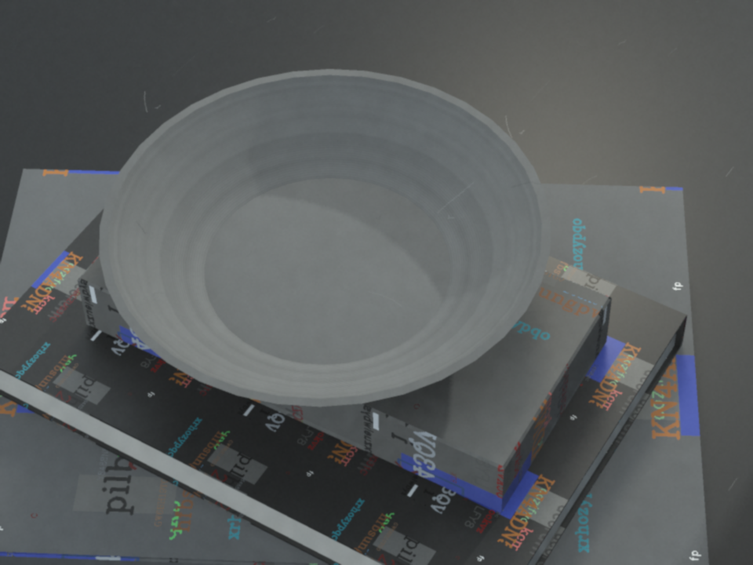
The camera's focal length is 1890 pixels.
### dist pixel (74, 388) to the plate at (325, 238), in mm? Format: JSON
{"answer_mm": 97}

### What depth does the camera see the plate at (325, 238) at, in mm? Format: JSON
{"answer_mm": 633}

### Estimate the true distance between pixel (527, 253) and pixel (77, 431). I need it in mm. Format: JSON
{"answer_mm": 165}

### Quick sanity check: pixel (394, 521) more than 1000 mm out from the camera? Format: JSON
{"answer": false}

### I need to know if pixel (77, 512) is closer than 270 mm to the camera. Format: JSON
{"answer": false}

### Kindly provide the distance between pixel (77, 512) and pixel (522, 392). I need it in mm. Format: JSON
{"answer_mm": 151}

